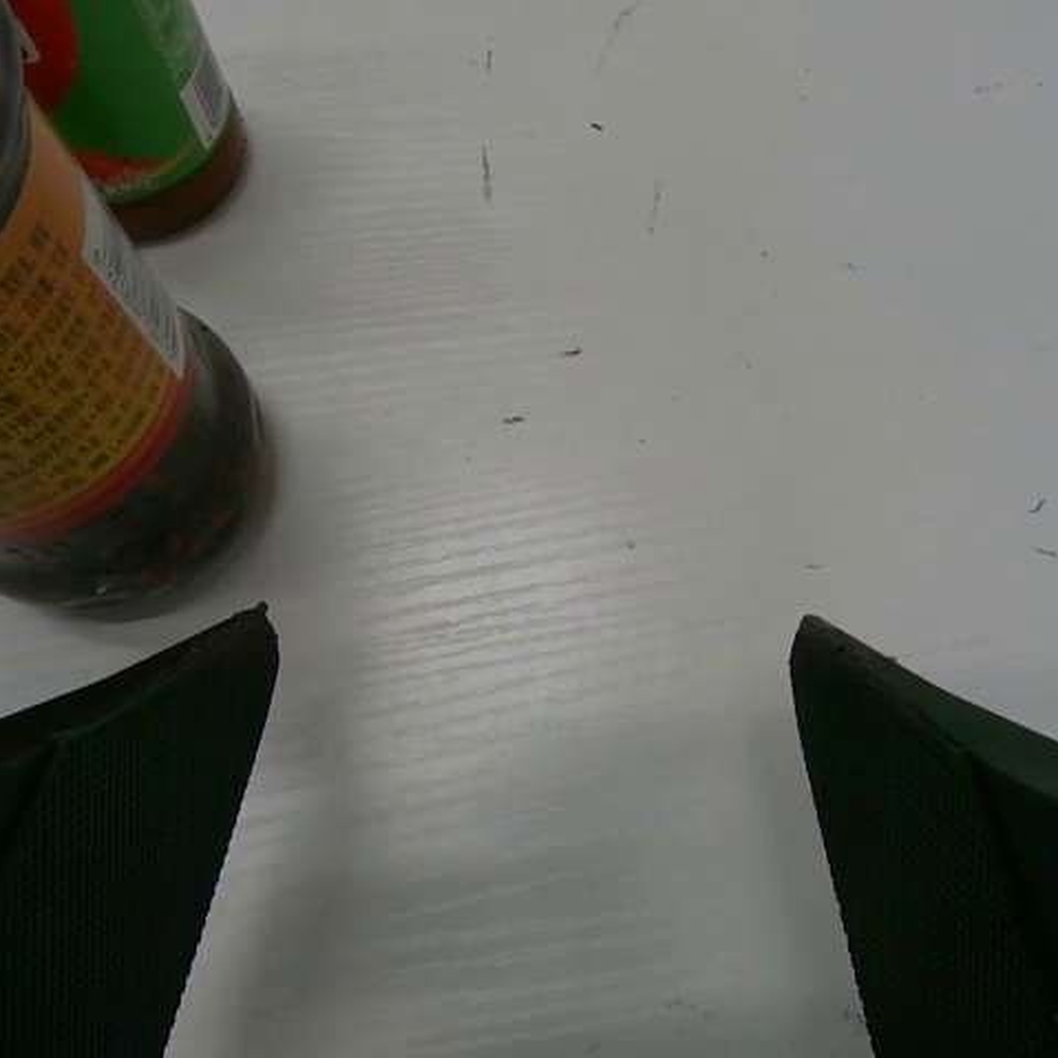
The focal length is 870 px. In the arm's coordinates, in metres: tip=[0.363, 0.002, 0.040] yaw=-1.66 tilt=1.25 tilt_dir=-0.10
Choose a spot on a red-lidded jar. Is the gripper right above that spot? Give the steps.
Red-lidded jar: pixel (62, 427)
Where the gripper would land: (531, 673)
Error right in the picture ~ -0.067 m
Error up in the picture ~ 0.021 m
Picture right, in the arm's axes = (cos(yaw), sin(yaw)) = (cos(-1.66), sin(-1.66)) = (-0.089, -0.996)
Picture up, in the arm's axes = (-sin(yaw), cos(yaw)) = (0.996, -0.089)
Move = error right * picture right + error up * picture up = -0.067 * (-0.089, -0.996) + 0.021 * (0.996, -0.089) = (0.027, 0.065) m
Goal = tip + move = (0.363, 0.002) + (0.027, 0.065) = (0.390, 0.067) m
Length of the move = sqrt(0.027**2 + 0.065**2) = 0.070 m
Lined up (within 0.02 m)? 0.070 >= 0.02, so no
